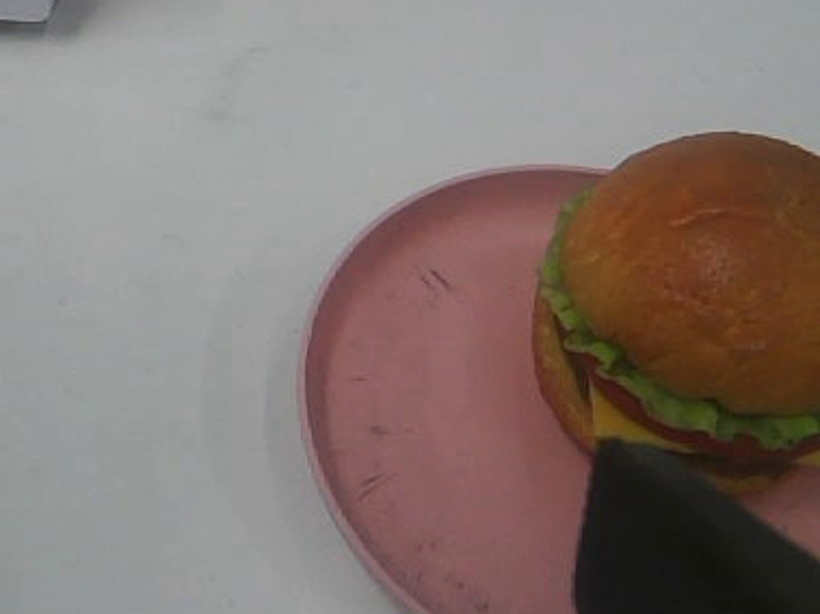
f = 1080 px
| claw tip to the pink plate at x=420, y=414 distance | 27.8 centimeters |
| claw tip to the burger at x=732, y=295 distance | 23.5 centimeters |
